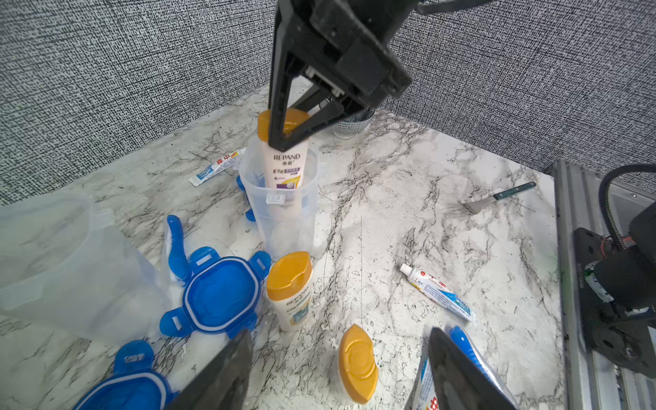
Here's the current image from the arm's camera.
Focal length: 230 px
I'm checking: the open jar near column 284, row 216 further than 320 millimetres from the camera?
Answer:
No
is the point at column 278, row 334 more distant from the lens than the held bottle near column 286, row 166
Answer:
Yes
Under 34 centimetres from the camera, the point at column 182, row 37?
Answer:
No
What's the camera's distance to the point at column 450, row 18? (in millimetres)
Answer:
476 millimetres
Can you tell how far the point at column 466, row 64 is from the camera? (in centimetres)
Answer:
50.7 centimetres
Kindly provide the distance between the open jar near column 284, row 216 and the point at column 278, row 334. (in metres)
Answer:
0.127 metres
